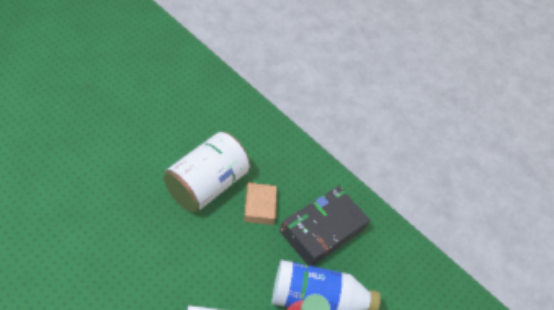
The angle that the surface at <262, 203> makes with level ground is 0°.
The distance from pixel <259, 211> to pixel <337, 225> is 5 inches.
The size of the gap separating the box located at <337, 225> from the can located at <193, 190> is 4 inches.
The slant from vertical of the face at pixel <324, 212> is 90°.
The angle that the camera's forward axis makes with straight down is 36°.
